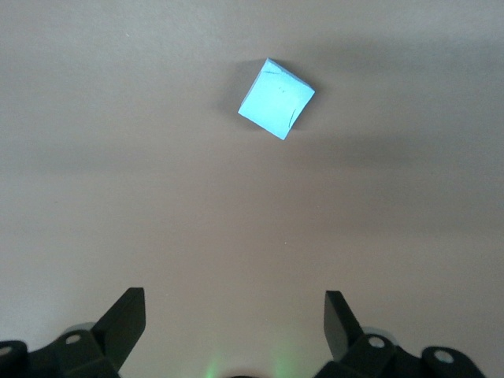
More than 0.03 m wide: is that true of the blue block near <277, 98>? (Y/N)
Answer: Y
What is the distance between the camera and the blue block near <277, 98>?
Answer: The depth is 0.331 m.
